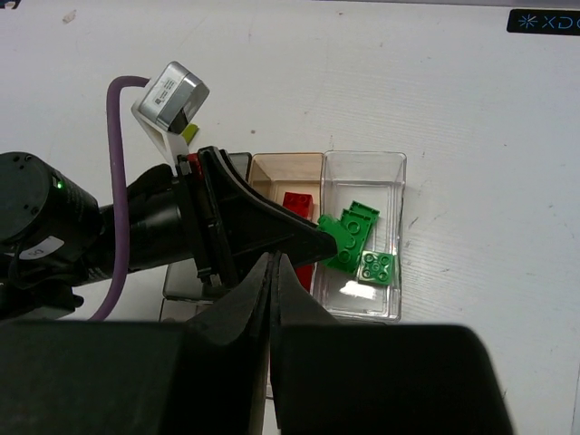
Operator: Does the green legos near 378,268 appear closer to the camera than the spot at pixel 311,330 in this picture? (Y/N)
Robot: N
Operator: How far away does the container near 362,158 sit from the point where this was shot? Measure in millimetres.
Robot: 356 millimetres
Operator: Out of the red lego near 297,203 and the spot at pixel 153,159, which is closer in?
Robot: the red lego near 297,203
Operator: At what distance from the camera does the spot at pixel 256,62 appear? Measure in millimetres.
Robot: 499 millimetres
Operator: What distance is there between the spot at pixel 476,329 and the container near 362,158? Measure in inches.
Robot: 8 inches
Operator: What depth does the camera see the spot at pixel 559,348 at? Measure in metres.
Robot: 0.32 metres
